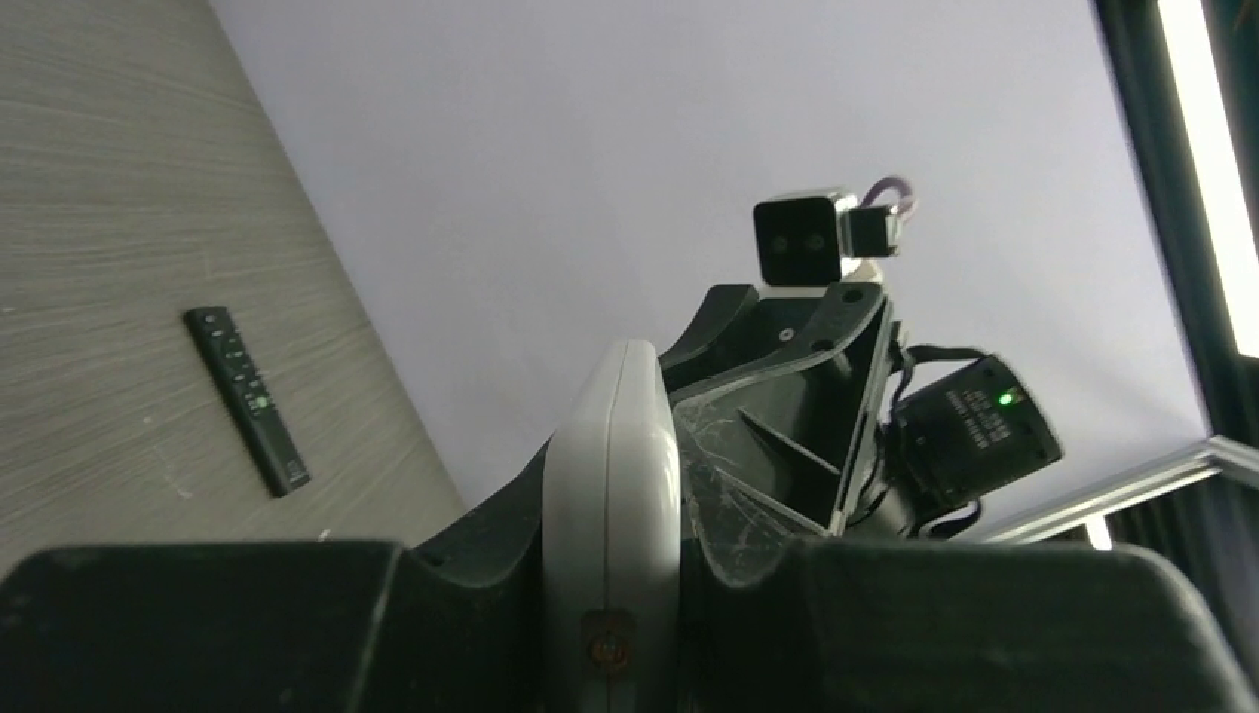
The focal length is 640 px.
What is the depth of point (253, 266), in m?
0.571
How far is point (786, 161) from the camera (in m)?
0.766
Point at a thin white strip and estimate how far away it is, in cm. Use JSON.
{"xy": [1221, 204], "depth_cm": 192.1}
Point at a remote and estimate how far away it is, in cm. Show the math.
Pixel: (207, 320)
Edge pixels: (202, 308), (292, 489)
Size in pixels = sqrt((292 - 202)^2 + (489 - 308)^2) = 202 px
Actual size: about 14.8 cm
Depth = focal length * actual size / size in pixels = 640 * 14.8 / 202 = 46.9 cm
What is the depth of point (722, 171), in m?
0.766
